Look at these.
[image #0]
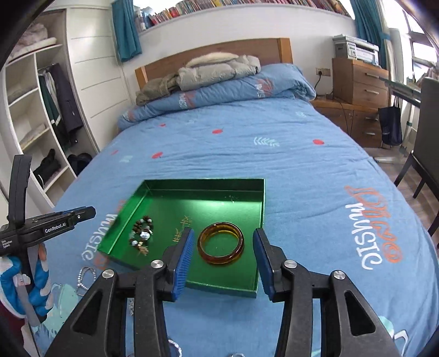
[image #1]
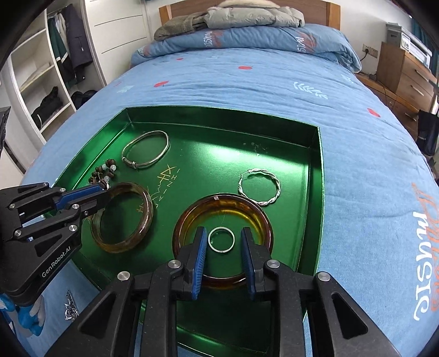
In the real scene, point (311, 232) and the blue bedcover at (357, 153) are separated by 6 inches, point to point.
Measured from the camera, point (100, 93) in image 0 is 44 inches away.
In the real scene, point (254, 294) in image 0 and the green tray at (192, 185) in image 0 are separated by 10 inches, point to point.
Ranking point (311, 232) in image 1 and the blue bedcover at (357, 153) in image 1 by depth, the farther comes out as the blue bedcover at (357, 153) in image 1.
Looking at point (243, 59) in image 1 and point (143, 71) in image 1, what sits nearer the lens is point (243, 59) in image 1.
